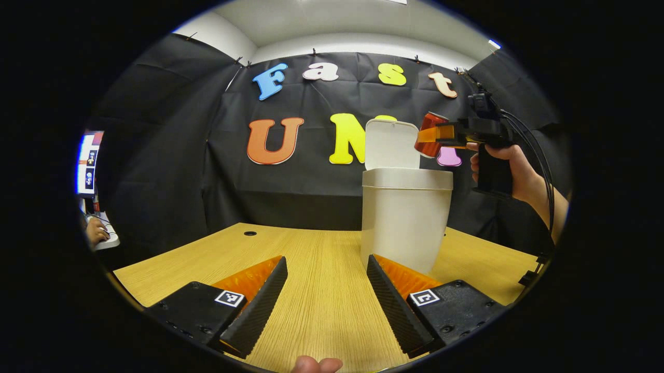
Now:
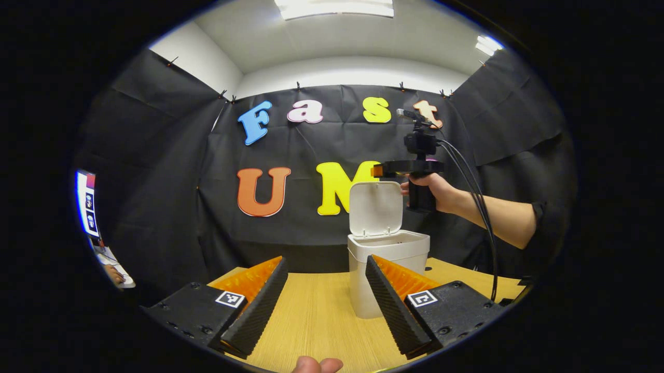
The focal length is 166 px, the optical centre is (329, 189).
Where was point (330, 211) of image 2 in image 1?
[342, 159]
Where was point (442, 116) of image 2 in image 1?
[456, 88]
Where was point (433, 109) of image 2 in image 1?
[448, 81]
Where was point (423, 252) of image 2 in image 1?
[444, 183]
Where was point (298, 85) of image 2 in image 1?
[313, 51]
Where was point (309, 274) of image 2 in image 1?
[316, 231]
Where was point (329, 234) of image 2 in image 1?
[339, 184]
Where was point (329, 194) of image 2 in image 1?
[342, 143]
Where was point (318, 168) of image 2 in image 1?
[332, 118]
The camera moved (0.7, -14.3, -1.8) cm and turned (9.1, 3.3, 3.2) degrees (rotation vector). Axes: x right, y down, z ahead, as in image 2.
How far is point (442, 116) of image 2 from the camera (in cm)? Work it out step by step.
Same point in image 1: (456, 88)
Lens distortion: too large to triangulate
Depth by eye ~ 85.2 cm
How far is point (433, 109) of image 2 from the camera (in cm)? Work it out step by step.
Same point in image 1: (448, 81)
Lens distortion: too large to triangulate
Depth by eye ~ 85.8 cm
